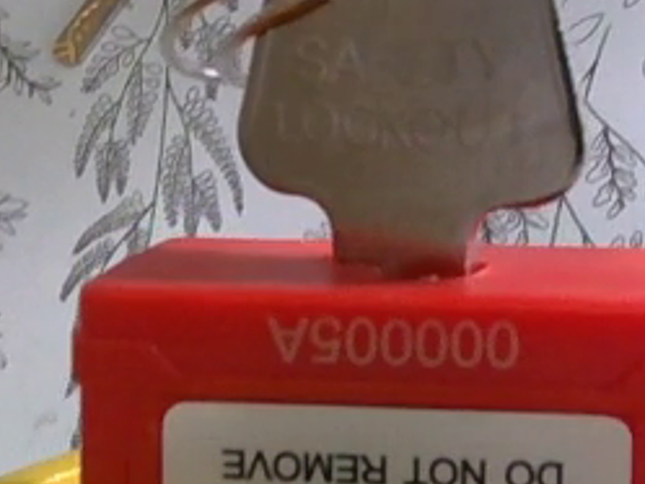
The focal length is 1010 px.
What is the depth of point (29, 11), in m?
0.222
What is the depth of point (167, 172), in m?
0.209
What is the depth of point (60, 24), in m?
0.221
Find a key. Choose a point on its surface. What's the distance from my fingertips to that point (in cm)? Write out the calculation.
Where the fingertips would meet: at (398, 479), depth ≈ 9.4 cm
Key: at (407, 107), depth ≈ 6.7 cm
Forward = object depth - fingertip depth = 6.7 - 9.4 = -2.7 cm
Right of the fingertips ≈ 0.0 cm
Down from the fingertips ≈ -3.5 cm
Straight-line distance = √(forward² + right² + down²) = √((-2.7)² + 0.0² + (-3.5)²) = 4.4 cm
